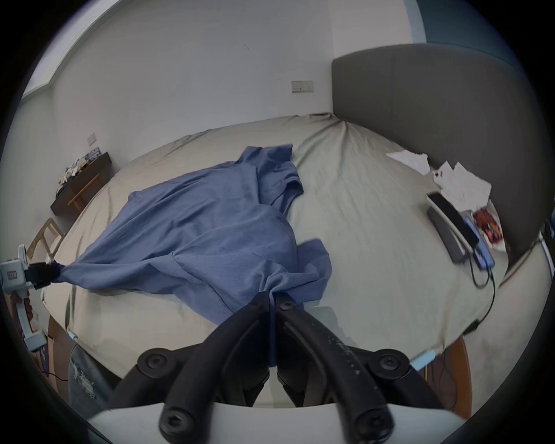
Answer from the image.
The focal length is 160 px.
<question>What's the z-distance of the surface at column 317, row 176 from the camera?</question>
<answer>Approximately 405 millimetres</answer>
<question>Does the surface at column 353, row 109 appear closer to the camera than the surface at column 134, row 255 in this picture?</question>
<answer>No</answer>
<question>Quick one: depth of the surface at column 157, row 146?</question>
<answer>Approximately 1140 millimetres</answer>
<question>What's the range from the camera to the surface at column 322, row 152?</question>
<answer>Approximately 518 millimetres</answer>
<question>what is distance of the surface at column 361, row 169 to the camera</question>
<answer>Approximately 410 millimetres</answer>
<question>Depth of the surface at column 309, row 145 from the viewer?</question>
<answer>Approximately 569 millimetres</answer>
